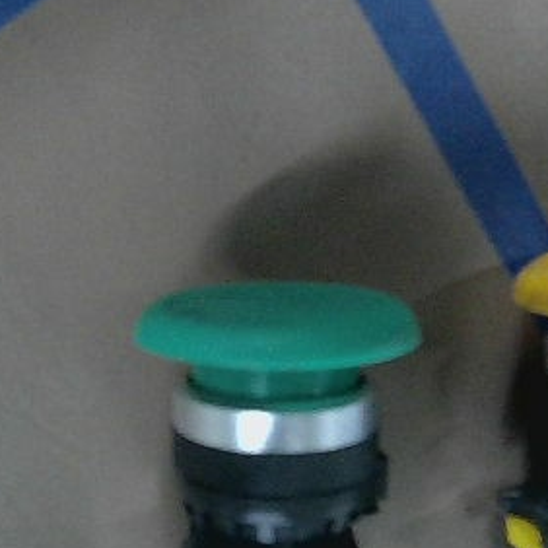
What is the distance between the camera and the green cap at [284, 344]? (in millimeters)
~117 mm
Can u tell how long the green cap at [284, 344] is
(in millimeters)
~38 mm
